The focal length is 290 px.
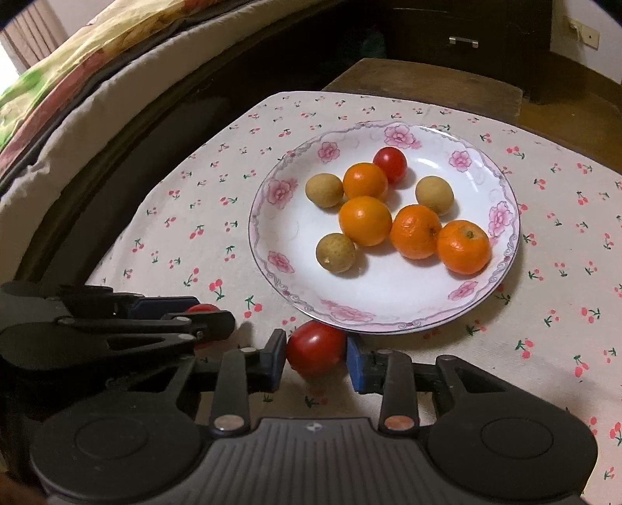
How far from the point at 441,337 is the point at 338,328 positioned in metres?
0.07

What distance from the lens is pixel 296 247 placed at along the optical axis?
204 mm

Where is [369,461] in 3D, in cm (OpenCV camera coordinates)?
(1.1, 3.6, 4.6)

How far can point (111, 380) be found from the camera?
0.07m

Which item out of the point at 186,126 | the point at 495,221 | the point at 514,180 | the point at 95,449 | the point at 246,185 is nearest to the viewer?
the point at 95,449

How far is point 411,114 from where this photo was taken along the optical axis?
0.27 m

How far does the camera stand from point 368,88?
13.32 inches

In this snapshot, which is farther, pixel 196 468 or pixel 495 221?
pixel 495 221

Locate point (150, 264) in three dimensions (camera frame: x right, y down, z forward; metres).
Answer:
(-0.157, -0.006, 0.248)

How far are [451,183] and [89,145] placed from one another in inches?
14.71

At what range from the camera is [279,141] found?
299 mm

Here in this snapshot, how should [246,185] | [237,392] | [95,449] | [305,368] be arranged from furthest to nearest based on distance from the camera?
1. [246,185]
2. [305,368]
3. [237,392]
4. [95,449]

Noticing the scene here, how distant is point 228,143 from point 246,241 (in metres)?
0.17

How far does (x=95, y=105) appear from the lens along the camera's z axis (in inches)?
8.52

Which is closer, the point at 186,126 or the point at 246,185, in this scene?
the point at 246,185

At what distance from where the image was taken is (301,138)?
293 millimetres

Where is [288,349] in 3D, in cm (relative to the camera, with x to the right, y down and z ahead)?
(-1.2, 3.9, 13.7)

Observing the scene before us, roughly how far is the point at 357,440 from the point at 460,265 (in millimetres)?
128

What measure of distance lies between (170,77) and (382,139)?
11.56 inches

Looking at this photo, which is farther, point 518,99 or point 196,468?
point 518,99

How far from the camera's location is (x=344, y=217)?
7.20 inches

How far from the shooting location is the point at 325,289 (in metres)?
0.18
